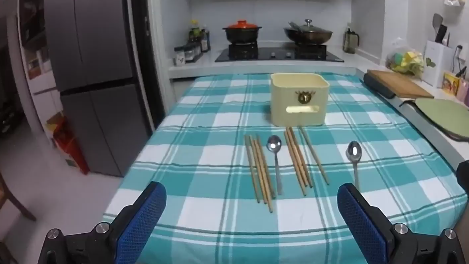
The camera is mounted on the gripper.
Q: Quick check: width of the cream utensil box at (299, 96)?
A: About 0.160 meters.
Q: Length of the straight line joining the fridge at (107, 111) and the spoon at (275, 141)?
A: About 1.154 meters.
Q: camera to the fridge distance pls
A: About 1.087 meters.
